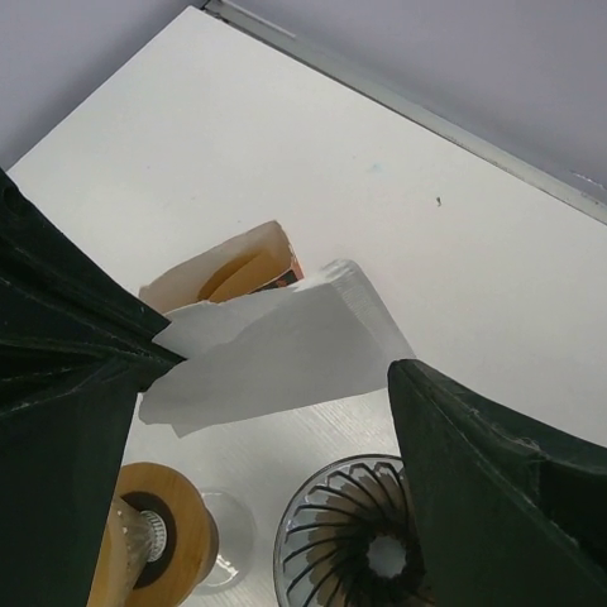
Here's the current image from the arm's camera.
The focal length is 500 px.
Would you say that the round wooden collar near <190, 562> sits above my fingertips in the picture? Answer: No.
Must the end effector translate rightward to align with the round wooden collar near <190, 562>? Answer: No.
